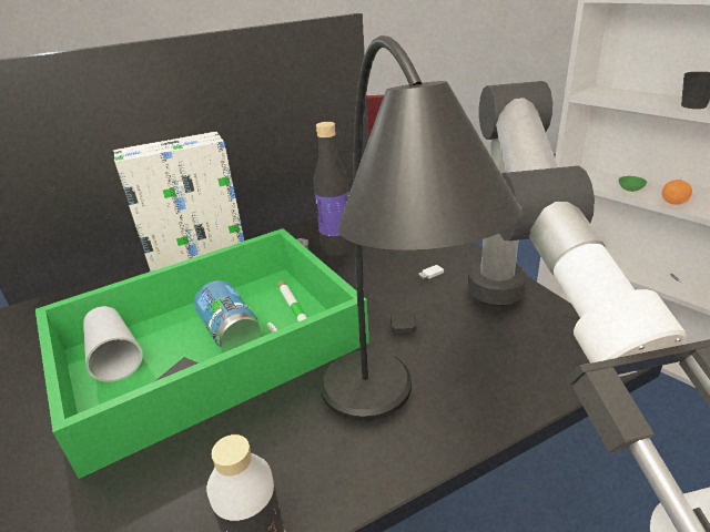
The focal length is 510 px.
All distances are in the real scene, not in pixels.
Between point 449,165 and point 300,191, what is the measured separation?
89.9 centimetres

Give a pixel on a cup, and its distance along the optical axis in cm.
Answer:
(113,353), 71.9 cm

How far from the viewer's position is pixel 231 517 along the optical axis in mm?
418

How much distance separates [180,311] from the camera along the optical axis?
2.648 feet

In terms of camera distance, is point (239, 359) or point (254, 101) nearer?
point (239, 359)

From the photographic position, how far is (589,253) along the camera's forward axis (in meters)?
0.430

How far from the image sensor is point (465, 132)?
324 millimetres

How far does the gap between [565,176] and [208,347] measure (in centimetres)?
51.7

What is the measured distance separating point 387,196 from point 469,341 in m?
0.435

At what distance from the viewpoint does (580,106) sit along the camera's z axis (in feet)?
5.612

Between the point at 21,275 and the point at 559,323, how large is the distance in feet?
3.179

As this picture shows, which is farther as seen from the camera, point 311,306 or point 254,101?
point 254,101

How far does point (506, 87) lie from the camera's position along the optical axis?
0.632 m

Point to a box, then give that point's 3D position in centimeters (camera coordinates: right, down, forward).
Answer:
(180,197), at (-28.0, -10.9, 82.0)

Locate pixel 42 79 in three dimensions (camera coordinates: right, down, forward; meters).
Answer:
(-0.526, -0.315, 0.863)

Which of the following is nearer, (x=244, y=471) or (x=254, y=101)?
(x=244, y=471)

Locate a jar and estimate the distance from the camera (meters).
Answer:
[226, 316], 0.686 meters

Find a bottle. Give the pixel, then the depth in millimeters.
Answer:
[242, 489], 414 millimeters

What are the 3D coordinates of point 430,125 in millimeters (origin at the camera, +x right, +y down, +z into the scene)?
(47, -86, 316)

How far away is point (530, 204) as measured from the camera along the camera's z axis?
462 millimetres

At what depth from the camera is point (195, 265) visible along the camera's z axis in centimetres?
80.0
